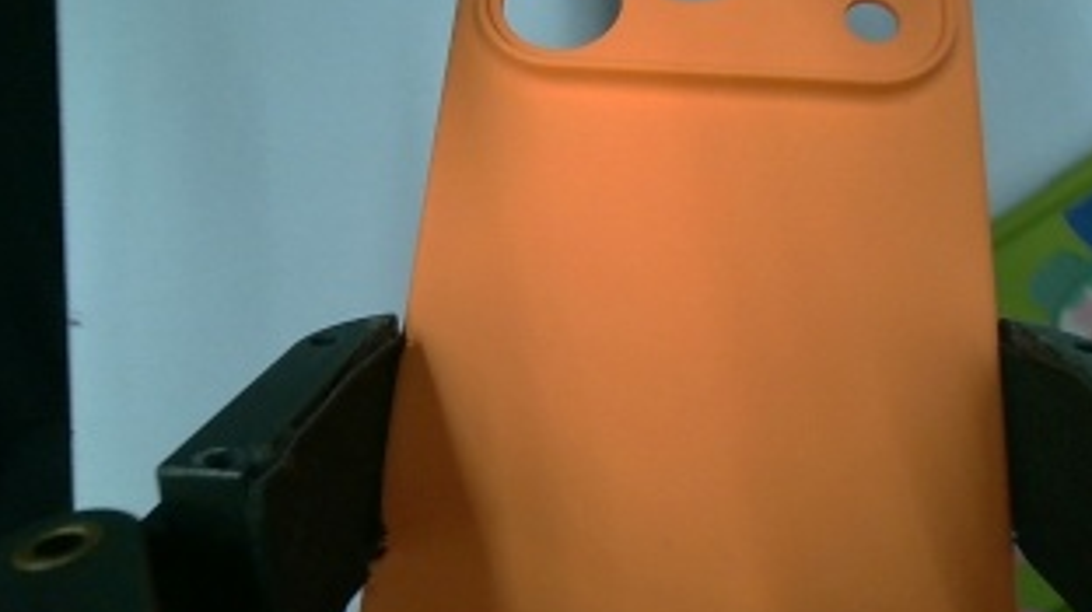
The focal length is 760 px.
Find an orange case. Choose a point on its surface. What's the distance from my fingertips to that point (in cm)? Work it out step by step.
Where the fingertips would meet: at (676, 345), depth ~ 11.2 cm
Orange case: at (694, 484), depth ~ 7.7 cm
Ahead = object depth - fingertip depth = 7.7 - 11.2 = -3.5 cm
Right of the fingertips ~ -0.1 cm
Down from the fingertips ~ 1.2 cm
Straight-line distance = sqrt(ahead**2 + right**2 + down**2) = sqrt((-3.5)**2 + (-0.1)**2 + 1.2**2) = 3.7 cm
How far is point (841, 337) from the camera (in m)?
0.081
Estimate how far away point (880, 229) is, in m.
0.085
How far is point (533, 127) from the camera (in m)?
0.089
